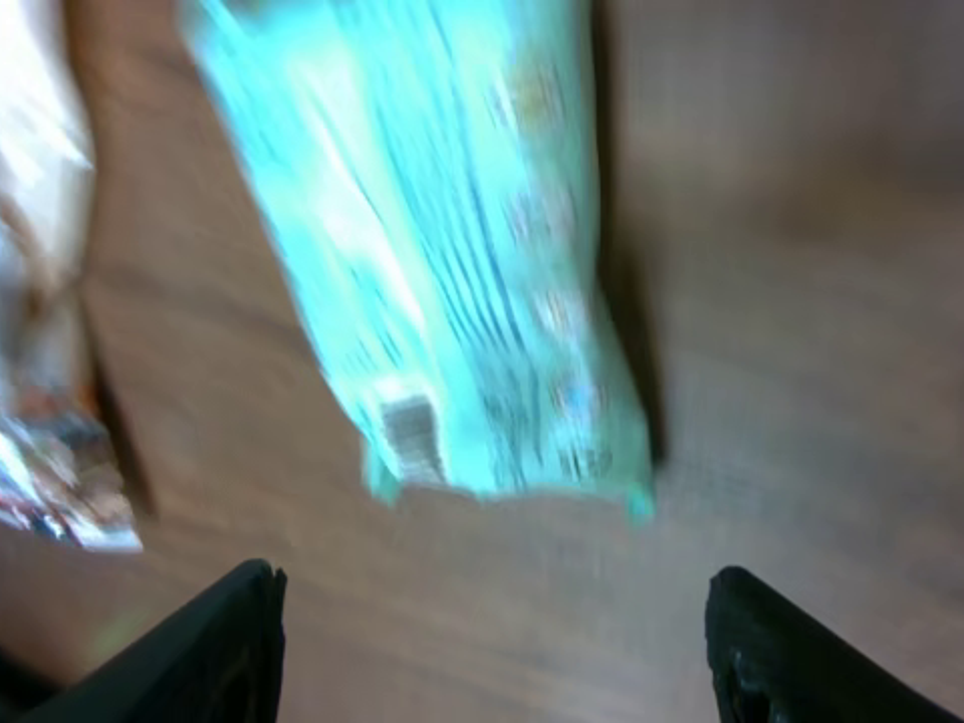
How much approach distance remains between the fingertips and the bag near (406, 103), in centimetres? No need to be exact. 5 centimetres forward.
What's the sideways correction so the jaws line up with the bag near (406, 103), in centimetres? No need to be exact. About 2 centimetres left, I think.
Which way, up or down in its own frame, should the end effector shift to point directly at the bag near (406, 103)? The gripper should go up.
